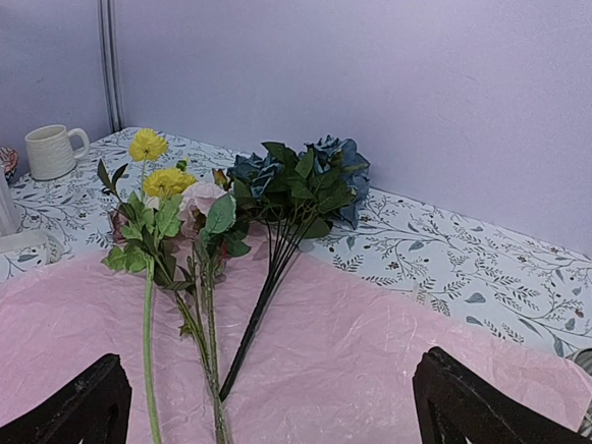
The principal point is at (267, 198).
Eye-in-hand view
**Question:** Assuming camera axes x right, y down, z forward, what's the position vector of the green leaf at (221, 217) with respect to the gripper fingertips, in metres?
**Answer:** (-0.056, -0.029, 0.317)

